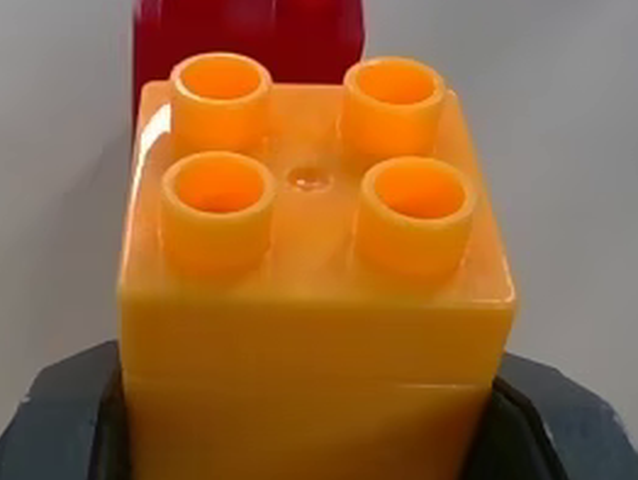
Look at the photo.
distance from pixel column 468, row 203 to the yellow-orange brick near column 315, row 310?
About 0.6 inches.
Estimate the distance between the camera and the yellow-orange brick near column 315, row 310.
About 3.0 inches.
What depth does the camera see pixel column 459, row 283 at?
About 3.1 inches.
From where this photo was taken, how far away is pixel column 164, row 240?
About 3.1 inches.
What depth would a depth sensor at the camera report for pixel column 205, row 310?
About 3.0 inches.
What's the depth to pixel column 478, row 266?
About 3.2 inches.
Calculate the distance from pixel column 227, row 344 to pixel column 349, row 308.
About 0.4 inches.
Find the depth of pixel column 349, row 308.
About 3.1 inches.
